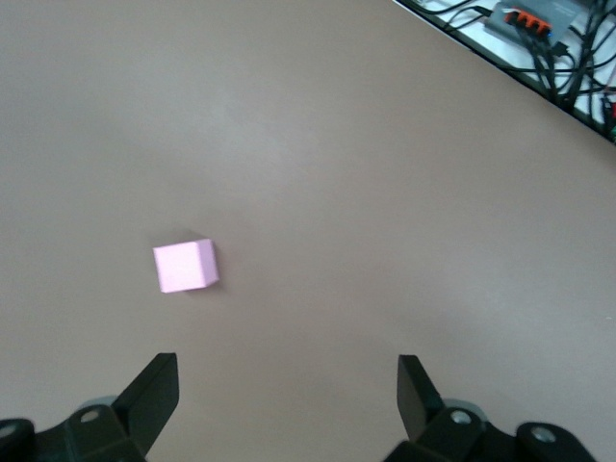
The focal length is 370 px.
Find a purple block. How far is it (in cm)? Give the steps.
Pixel: (187, 264)
Opposite edges: (158, 271), (215, 261)
Span in the image = sqrt((215 - 158)^2 + (271 - 261)^2) = 58 px
Actual span ≈ 7.8 cm
Distance = focal length * actual span / span in the image = 370 * 7.8 / 58 = 49.8 cm
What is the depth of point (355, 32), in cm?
52.4
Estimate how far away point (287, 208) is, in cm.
54.5
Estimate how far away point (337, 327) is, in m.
0.550
